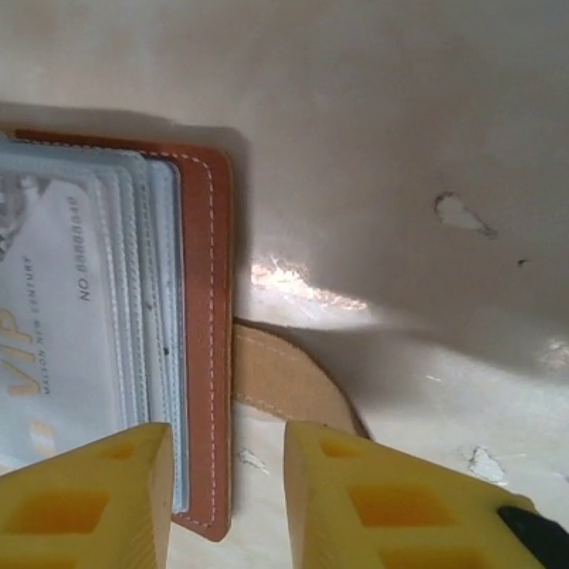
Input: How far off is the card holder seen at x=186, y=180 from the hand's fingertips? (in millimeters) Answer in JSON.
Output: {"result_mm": 55}
